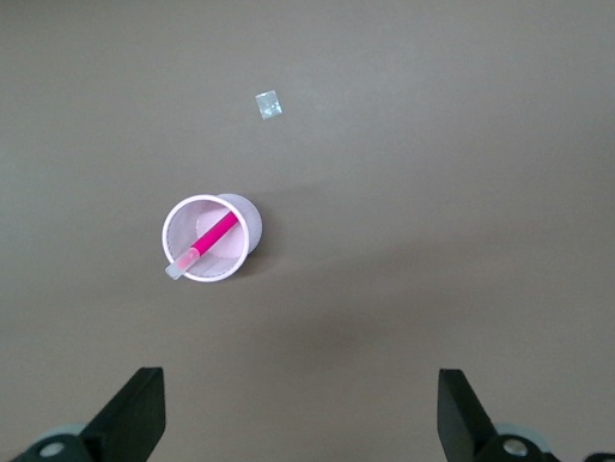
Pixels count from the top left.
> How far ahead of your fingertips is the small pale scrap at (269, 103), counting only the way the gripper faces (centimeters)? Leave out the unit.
39.7
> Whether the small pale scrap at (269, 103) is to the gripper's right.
No
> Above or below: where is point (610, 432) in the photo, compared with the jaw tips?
Below
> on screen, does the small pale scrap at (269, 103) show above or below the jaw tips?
Above
